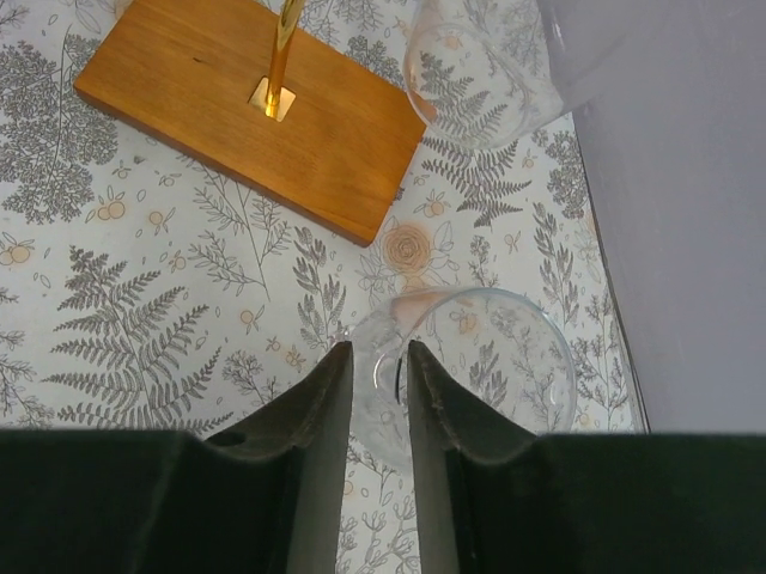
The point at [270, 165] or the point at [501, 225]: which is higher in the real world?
It's the point at [270, 165].
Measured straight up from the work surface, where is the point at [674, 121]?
Its height is 0.076 m.
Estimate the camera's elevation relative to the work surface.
The camera is at 0.329 m.
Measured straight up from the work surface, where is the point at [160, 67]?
Its height is 0.020 m.
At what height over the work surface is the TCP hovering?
The drop is 0.185 m.
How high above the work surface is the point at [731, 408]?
Its height is 0.067 m.
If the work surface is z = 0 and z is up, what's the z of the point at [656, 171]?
Its height is 0.052 m.
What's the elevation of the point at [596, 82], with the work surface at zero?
Its height is 0.018 m.
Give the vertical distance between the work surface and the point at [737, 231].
It's 0.101 m up.
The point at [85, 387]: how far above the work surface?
It's 0.000 m up.
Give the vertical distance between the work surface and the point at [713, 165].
Its height is 0.096 m.
